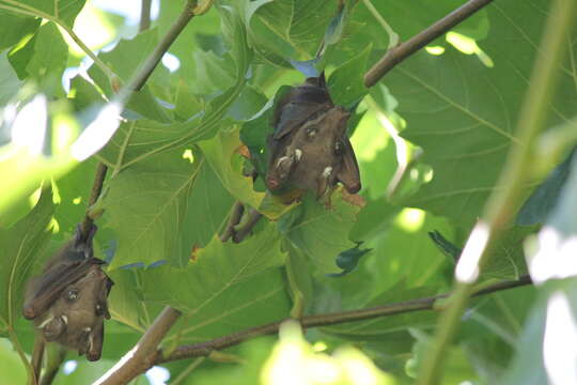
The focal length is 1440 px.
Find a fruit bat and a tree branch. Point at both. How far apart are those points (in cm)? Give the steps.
Fruit bat: at (72, 297), depth: about 147.3 cm
Tree branch: at (325, 320), depth: about 159.3 cm
Difference across the image: about 26.4 cm
Depth difference = 159.3 - 147.3 = 12.0 cm
Straight-line distance = sqrt(difference across the image^2 + depth difference^2) = sqrt(26.4^2 + 12.0^2) = 29.0 cm
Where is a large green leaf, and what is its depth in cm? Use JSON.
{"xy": [197, 125], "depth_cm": 140.5}
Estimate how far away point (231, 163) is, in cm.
148.3
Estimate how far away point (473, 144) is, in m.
1.70
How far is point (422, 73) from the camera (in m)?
1.65
